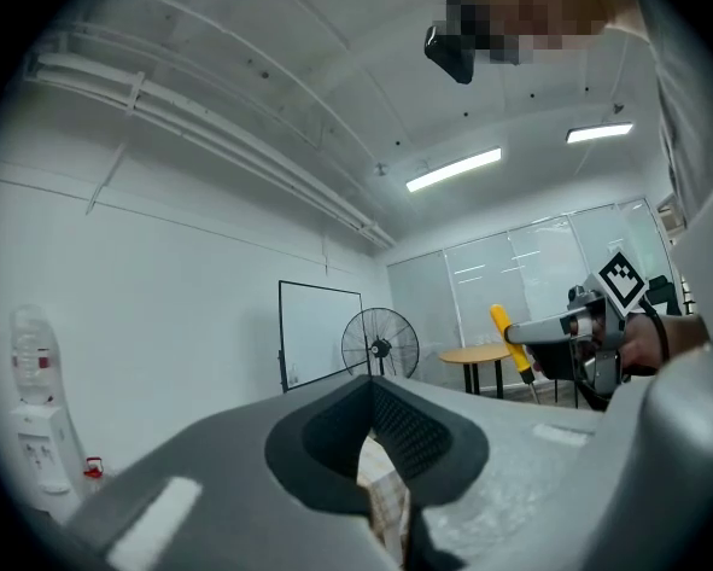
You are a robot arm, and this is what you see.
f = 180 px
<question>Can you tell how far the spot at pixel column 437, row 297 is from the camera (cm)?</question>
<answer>259.0 cm</answer>
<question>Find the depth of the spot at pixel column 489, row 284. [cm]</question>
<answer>218.5 cm</answer>
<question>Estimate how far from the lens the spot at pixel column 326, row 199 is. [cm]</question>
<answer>184.1 cm</answer>
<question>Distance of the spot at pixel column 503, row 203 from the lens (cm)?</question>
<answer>210.7 cm</answer>
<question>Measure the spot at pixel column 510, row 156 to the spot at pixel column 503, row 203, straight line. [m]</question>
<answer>0.804 m</answer>
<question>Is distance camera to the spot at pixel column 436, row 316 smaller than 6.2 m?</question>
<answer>Yep</answer>
